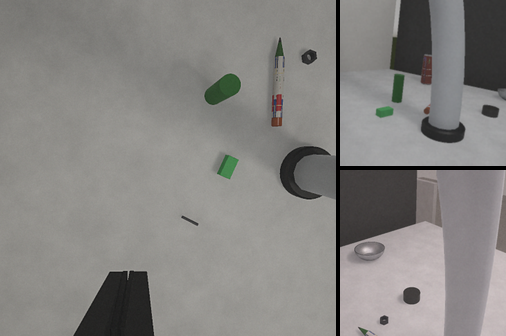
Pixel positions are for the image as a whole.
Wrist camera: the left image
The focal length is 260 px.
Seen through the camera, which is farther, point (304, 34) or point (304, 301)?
point (304, 301)

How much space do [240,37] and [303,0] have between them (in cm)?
12.0

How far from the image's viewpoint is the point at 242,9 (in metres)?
0.435

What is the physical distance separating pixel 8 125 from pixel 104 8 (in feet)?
0.788

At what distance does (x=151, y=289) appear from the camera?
45.7 cm

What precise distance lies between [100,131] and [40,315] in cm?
32.9

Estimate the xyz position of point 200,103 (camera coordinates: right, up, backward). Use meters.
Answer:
(0.053, 0.108, -0.440)

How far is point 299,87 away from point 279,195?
0.618ft

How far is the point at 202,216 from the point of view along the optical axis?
1.499ft

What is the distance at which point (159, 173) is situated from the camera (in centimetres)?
44.2

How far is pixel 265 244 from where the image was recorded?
47.5cm

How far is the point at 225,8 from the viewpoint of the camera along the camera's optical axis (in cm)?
43.1

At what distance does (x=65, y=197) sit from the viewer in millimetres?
426

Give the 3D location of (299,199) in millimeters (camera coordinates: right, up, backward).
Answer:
(230, -55, -475)

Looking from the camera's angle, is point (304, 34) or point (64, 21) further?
point (304, 34)

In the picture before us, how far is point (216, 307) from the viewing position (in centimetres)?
47.5
